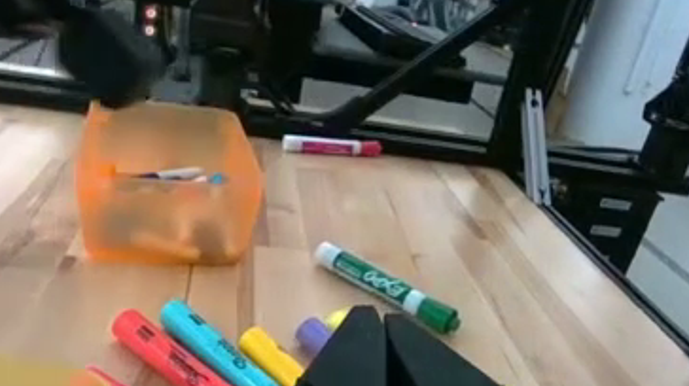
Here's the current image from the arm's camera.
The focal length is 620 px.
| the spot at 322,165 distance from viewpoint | 679 mm |
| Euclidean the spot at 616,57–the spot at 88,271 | 3547 mm |
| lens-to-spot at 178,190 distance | 420 mm |
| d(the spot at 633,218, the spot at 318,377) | 911 mm |
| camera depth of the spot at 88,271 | 407 mm |
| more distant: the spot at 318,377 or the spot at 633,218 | The spot at 633,218 |
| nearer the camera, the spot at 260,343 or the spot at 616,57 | The spot at 260,343 |
